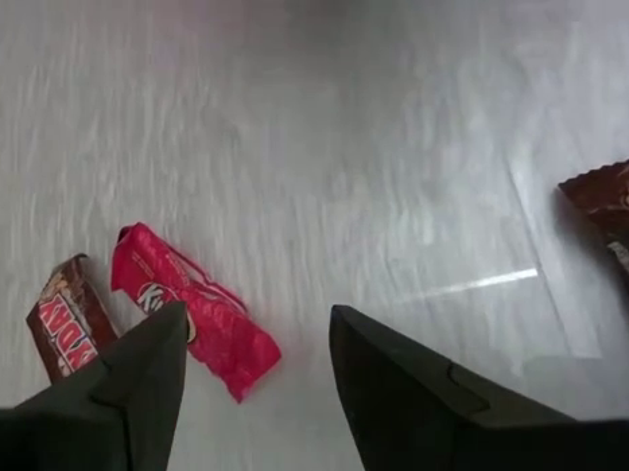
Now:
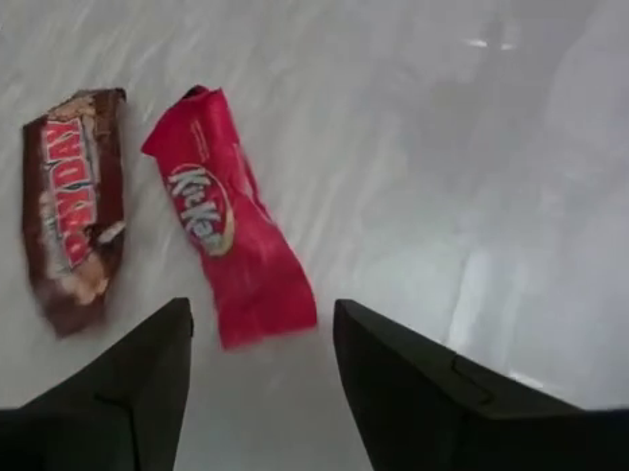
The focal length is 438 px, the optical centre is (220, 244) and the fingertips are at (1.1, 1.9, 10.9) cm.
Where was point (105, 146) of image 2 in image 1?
[84, 303]
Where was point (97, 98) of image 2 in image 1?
[65, 271]
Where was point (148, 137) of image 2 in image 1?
[112, 277]
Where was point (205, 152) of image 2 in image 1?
[150, 272]
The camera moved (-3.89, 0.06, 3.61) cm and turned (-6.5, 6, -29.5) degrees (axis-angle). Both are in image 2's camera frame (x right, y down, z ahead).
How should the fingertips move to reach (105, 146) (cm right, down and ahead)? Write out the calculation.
In image 1: (84, 303)
Lens distortion: small
With the camera's turn undone = (84, 303) rotated by (6.5, -6, 29.5) degrees = (34, 167)
Shift in x = 34 - 105 = -71 px
Pixels from centre = 34 - 220 = -186 px
Depth = (focal length * move right - pixels from centre * move ahead) / shift = (438 * (-3.89) - (-186) * 3.61) / (-71) = (-1703.82 - (-671.46)) / (-71) = -1032.36 / (-71) = 14.5 cm
Right of the camera = (x - centre x) * depth / focal length = (105 - 220) * 14.5 / 438 = -3.8 cm
Down from the camera = (y - centre y) * depth / focal length = (146 - 244) * 14.5 / 438 = -3.2 cm
Offset = (right, down, depth) - fingertips = (-3.8, -3.2, 14.5) - (1.1, 1.9, 10.9) = (-4.9, -5.1, 3.6) cm
Is that point where the fingertips would close? no
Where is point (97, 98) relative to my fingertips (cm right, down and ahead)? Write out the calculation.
In image 1: (65, 271)
Lens distortion: small
With the camera's turn undone = (65, 271) rotated by (6.5, -6, 29.5) degrees = (31, 127)
Shift in x = 31 - 97 = -66 px
Pixels from centre = 31 - 220 = -189 px
Depth = (focal length * move right - pixels from centre * move ahead) / shift = (438 * (-3.89) - (-189) * 3.61) / (-66) = (-1703.82 - (-682.29)) / (-66) = -1021.53 / (-66) = 15.5 cm
Right of the camera = (x - centre x) * depth / focal length = (97 - 220) * 15.5 / 438 = -4.4 cm
Down from the camera = (y - centre y) * depth / focal length = (98 - 244) * 15.5 / 438 = -5.2 cm
Offset = (right, down, depth) - fingertips = (-4.4, -5.2, 15.5) - (1.1, 1.9, 10.9) = (-5.5, -7.1, 4.6) cm
Is that point where the fingertips would close? no
